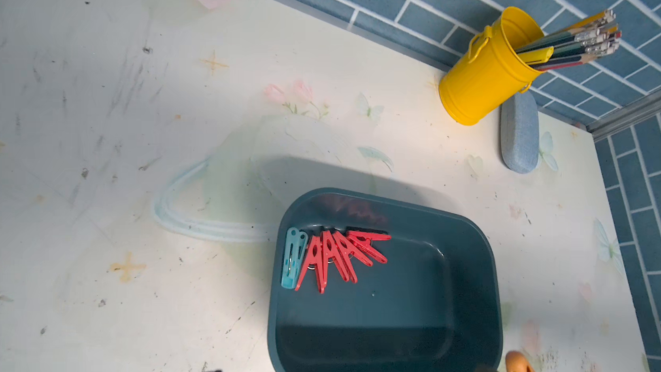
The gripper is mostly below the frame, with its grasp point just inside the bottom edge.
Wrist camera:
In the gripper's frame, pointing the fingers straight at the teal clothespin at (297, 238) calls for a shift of 2.0 inches to the left and 1.7 inches down.
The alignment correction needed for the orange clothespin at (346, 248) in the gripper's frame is 0.1 inches to the left and 2.8 inches down.
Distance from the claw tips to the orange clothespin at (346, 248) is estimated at 7.9 inches.
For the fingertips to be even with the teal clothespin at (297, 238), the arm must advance 6.2 inches.
